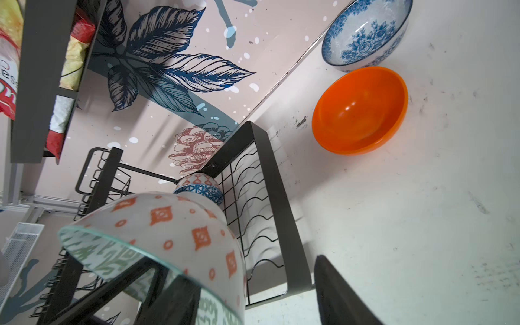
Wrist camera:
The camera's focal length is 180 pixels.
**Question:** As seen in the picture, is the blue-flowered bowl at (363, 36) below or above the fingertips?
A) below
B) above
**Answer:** B

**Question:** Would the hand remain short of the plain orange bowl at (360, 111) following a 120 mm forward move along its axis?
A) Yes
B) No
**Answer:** A

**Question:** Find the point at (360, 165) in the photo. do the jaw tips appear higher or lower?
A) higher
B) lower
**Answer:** B

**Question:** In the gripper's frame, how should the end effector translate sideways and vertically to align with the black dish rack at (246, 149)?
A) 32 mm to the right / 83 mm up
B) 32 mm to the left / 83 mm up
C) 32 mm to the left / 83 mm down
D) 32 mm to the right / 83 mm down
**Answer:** C

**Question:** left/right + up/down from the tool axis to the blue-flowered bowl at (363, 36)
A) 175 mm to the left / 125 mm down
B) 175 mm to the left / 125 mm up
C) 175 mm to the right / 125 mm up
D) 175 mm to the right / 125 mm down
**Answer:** C

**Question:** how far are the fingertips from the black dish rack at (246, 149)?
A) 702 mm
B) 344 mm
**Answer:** B

